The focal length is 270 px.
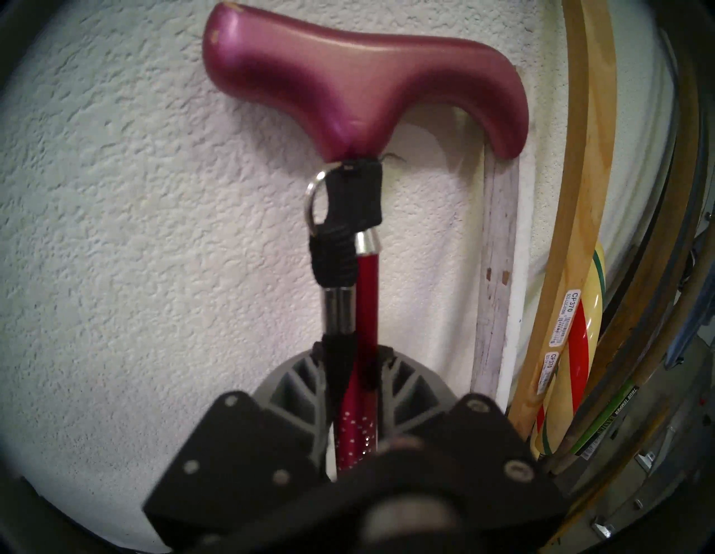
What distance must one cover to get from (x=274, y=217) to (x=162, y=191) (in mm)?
41

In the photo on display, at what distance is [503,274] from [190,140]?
0.14 m

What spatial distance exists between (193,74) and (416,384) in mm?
123

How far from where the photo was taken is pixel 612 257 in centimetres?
40.7

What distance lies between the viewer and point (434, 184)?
137mm

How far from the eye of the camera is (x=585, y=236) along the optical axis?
0.456 feet

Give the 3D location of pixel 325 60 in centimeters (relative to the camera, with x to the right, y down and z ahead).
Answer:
(-0.8, -5.6, 6.4)

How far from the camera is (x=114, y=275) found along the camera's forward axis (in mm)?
88

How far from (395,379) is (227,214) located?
8.6 centimetres

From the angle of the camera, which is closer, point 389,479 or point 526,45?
point 389,479

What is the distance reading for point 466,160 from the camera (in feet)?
0.45

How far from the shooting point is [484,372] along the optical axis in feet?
0.51

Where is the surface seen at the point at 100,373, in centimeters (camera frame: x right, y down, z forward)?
(-11.7, 4.5, 10.3)

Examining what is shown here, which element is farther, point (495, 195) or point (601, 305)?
point (601, 305)

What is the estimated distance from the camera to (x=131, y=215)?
0.269ft

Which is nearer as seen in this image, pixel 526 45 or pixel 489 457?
pixel 489 457

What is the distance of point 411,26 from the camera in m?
0.09
